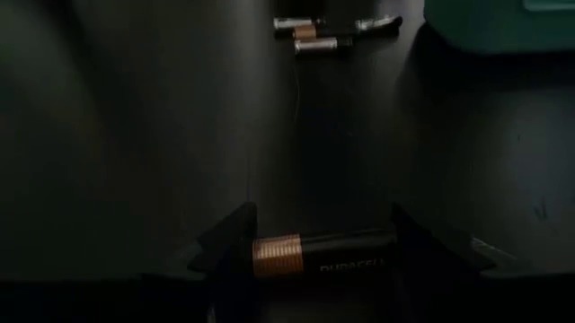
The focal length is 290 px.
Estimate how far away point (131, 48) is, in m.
0.232
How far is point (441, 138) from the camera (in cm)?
16.1
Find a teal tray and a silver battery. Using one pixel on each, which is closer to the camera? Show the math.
Teal tray: pixel (488, 27), depth ≈ 19.6 cm
Silver battery: pixel (324, 44), depth ≈ 22.4 cm
Depths: 19.6 < 22.4
Closer to the camera: teal tray
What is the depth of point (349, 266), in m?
0.098
